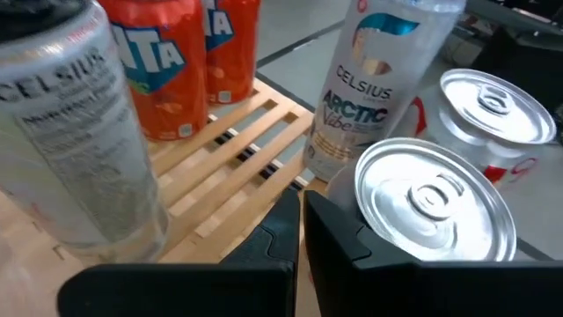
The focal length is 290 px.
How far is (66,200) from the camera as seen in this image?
0.352ft

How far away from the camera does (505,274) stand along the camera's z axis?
0.034 metres

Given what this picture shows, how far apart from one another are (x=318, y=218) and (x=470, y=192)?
3.23 inches

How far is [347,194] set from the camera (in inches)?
4.61

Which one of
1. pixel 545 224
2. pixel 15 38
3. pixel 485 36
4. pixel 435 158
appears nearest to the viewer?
pixel 15 38

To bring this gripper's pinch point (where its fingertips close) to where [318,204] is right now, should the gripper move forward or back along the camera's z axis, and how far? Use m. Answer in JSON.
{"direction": "back", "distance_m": 0.019}

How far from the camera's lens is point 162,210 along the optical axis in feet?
0.565

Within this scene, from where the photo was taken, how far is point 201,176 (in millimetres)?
232

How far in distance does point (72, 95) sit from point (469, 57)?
2937 mm

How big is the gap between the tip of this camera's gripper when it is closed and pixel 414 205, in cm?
4.3

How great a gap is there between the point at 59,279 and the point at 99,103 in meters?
0.143

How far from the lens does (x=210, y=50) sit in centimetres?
23.4

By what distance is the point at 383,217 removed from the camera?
108 millimetres

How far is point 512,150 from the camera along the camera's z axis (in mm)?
124

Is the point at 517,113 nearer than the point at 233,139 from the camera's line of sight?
Yes

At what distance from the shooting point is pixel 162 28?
0.169 meters

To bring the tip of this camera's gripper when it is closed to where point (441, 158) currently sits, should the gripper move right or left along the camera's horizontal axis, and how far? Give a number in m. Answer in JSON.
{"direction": "right", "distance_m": 0.063}

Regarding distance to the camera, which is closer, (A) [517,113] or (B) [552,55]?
(A) [517,113]

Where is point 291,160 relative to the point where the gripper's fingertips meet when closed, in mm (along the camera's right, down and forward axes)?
(1, -14, 147)

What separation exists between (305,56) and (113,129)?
2344mm

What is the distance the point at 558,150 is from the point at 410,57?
100.41 inches

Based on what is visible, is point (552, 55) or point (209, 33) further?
point (552, 55)

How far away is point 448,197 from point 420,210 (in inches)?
0.59

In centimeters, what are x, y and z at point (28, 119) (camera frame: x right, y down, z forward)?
(-7.0, -1.0, 7.9)

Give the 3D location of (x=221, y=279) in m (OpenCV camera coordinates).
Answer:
(-0.007, 0.015, 0.034)

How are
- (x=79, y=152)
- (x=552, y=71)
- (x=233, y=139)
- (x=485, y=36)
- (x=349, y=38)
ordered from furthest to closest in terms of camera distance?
(x=485, y=36), (x=552, y=71), (x=233, y=139), (x=349, y=38), (x=79, y=152)

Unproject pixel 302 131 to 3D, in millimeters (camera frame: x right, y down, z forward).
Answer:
(23, -24, 283)
